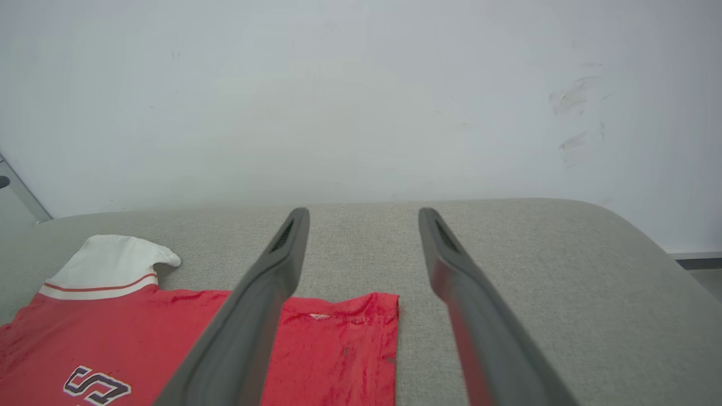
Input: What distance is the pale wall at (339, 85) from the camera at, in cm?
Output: ~53cm
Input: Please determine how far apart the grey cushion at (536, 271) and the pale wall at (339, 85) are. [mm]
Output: ~443mm
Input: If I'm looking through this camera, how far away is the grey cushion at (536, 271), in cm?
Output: ~30cm
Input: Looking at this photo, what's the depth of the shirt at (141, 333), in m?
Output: ~0.27m
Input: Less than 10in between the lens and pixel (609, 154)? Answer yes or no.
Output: No
